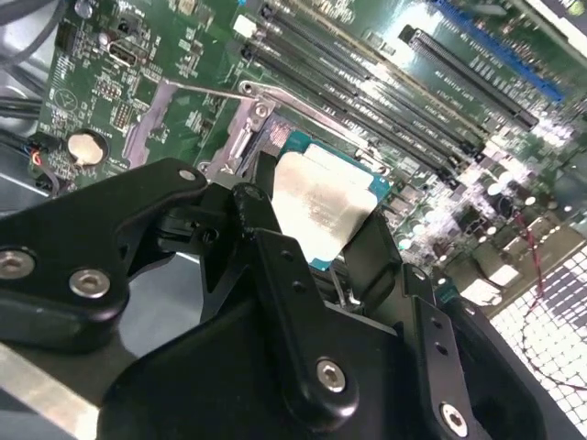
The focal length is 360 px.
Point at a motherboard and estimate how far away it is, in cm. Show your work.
Pixel: (455, 98)
Edges: (56, 50), (575, 155)
Apparent span = √((575 - 56)² + (155 - 50)²) = 530 px
True span ≈ 30.5 cm
Distance from the camera = focal length · true span / apparent span = 360 · 30.5 / 530 = 20.7 cm
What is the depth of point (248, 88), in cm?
20.1
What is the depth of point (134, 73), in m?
0.196
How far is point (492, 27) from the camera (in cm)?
15.5
